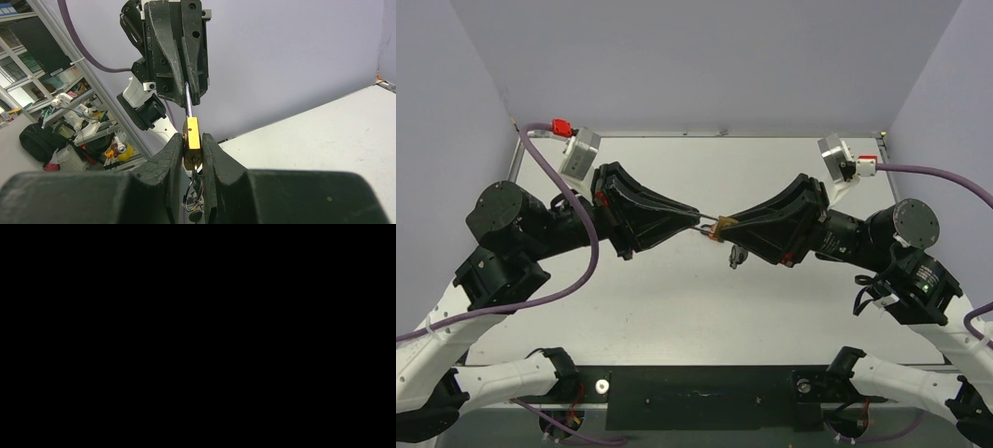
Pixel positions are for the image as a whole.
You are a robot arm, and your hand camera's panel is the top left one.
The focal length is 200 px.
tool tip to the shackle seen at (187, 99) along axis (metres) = 0.03
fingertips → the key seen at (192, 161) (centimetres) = 2
